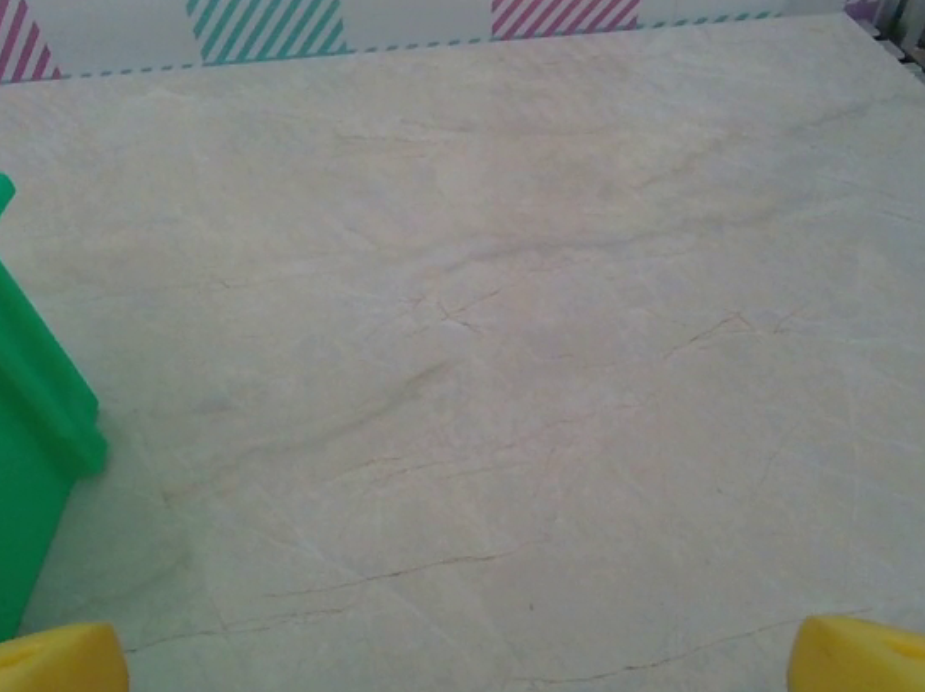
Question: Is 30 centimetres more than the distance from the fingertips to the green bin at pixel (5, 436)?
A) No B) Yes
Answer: B

